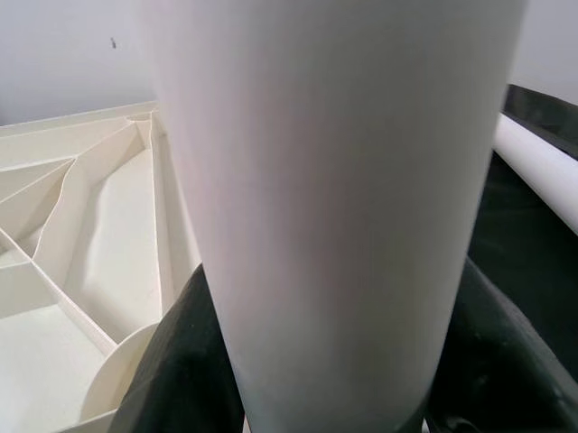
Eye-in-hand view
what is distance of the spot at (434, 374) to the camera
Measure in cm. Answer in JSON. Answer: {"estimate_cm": 6.2}
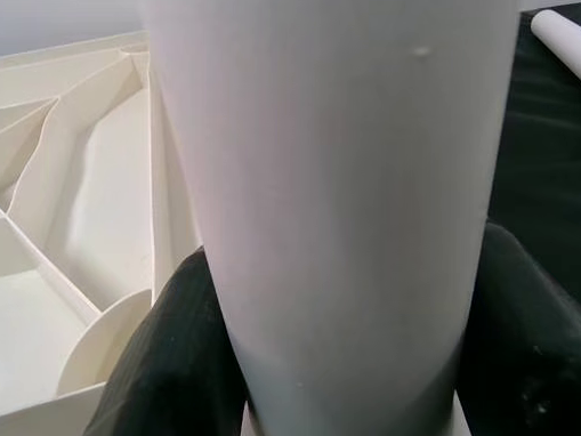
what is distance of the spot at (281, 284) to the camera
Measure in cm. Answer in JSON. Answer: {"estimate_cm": 5.5}
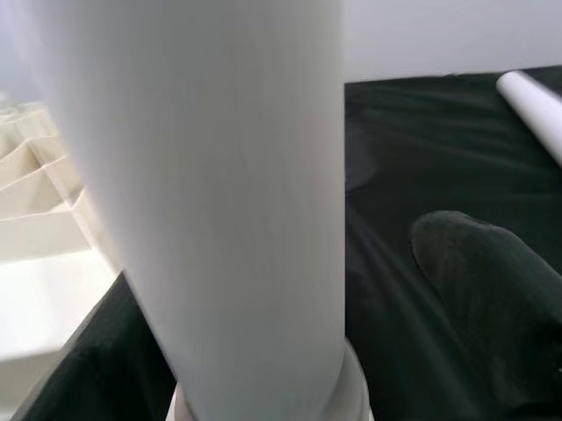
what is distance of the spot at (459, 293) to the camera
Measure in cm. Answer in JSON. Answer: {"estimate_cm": 7.3}
